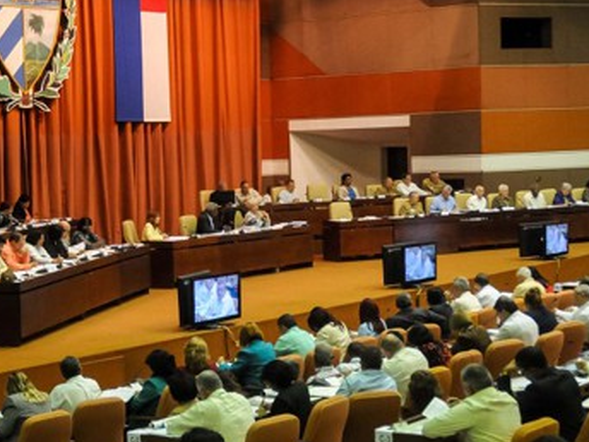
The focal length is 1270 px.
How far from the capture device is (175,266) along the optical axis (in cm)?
1535

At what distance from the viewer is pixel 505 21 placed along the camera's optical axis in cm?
2164

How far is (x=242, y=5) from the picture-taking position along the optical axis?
21187 mm

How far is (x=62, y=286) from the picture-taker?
12542 mm

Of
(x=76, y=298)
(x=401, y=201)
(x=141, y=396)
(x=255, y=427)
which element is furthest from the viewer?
(x=401, y=201)

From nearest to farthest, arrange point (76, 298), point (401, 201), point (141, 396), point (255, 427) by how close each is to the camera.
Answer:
point (255, 427) → point (141, 396) → point (76, 298) → point (401, 201)

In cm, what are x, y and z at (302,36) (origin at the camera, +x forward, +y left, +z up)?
(2282, -14, 333)

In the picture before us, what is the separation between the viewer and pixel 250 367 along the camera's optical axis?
881 centimetres

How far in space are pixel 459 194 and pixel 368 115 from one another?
3.32 meters

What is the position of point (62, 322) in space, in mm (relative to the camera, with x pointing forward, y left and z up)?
(12624, 2317, -1017)

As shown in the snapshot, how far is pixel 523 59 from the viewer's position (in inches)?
841

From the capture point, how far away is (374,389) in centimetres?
759

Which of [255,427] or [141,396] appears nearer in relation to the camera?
[255,427]

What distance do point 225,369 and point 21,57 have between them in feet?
30.1

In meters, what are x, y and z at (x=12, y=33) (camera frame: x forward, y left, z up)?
(16.83, 3.76, 2.50)

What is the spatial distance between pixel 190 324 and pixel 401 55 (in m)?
10.7

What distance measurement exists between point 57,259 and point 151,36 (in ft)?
22.7

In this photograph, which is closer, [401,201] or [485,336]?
[485,336]

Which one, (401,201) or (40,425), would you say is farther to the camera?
(401,201)

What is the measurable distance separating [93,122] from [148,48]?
61.0 inches

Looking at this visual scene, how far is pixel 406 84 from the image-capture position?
2165cm

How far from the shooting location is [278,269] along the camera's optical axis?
55.3ft

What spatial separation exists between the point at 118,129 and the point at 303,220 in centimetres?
310
